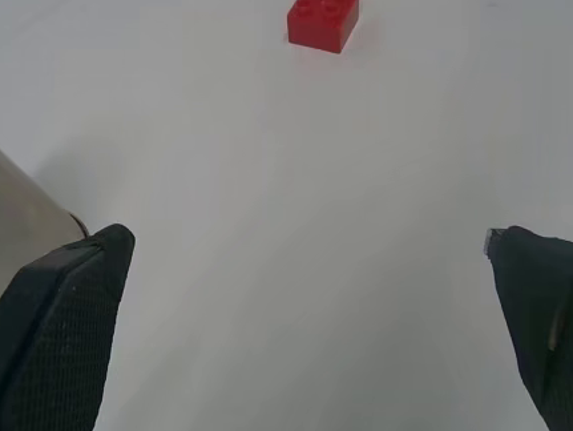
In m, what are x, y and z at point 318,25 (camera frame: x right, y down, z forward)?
(0.017, -0.101, 0.277)

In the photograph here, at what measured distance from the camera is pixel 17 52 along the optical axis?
12.38 inches

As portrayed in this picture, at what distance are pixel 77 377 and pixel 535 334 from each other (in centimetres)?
6.9

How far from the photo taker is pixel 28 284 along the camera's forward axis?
0.232 ft

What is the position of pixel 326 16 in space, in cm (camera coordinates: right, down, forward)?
(2.1, -10.5, 27.4)

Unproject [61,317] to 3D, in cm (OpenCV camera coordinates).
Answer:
(-3.0, 1.3, 6.8)

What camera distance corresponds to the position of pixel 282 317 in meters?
0.210

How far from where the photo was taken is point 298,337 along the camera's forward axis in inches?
7.97

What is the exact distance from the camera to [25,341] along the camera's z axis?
0.202ft

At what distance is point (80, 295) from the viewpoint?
7.5 centimetres

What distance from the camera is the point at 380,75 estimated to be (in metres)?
0.277

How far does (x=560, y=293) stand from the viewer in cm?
7.6

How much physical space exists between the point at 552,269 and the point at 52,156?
252 mm

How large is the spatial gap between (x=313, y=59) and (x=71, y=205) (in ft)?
0.488

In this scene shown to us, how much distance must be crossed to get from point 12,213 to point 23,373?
15.8 centimetres

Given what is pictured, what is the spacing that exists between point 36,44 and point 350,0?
19.4 cm

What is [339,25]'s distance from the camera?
0.899 feet
